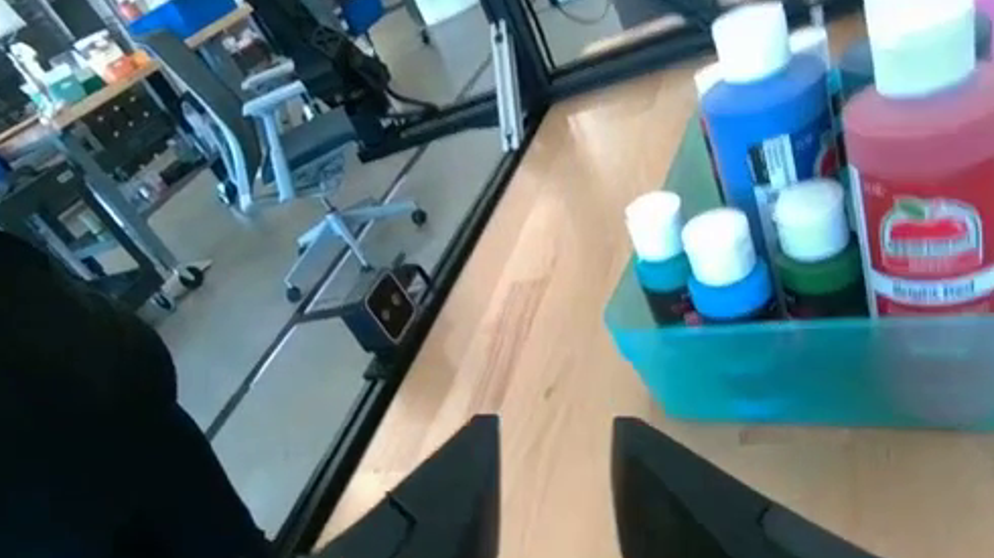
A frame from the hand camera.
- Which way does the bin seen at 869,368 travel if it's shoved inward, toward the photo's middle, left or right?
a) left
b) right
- a)
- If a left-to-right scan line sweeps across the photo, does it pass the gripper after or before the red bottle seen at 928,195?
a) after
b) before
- b)
